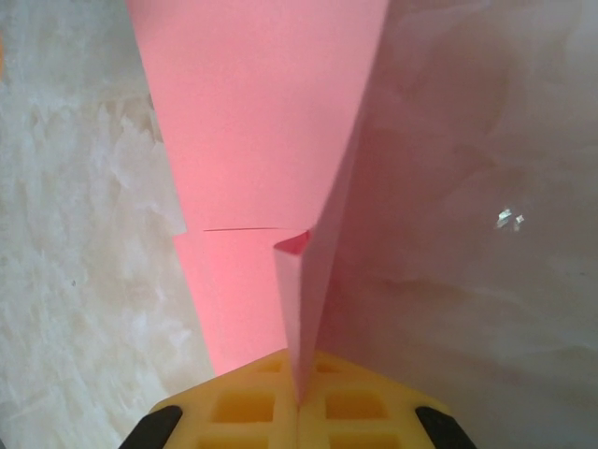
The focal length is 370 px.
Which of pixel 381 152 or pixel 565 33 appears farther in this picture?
pixel 381 152

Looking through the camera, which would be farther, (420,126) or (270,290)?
(270,290)

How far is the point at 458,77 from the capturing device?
0.272ft

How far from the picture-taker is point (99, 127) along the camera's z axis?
0.584 feet

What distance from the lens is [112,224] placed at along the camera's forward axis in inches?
6.94

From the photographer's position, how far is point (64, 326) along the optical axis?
0.214 metres

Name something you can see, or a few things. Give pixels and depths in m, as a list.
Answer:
- paper (263, 112): 0.118 m

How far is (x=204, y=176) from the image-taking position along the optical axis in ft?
0.445

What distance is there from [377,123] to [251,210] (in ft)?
0.166

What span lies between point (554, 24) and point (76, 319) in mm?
239

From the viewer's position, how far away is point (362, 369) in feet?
0.255

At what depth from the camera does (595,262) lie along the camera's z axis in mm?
70

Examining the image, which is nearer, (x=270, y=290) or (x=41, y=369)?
(x=270, y=290)

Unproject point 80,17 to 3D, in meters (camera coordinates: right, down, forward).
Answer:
(-0.110, -0.107, 0.183)

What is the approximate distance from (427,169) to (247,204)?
0.200 ft

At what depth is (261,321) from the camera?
123 millimetres

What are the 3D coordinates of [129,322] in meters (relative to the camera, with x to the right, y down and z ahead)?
(-0.080, 0.044, 0.172)

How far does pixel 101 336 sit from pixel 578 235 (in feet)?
0.669
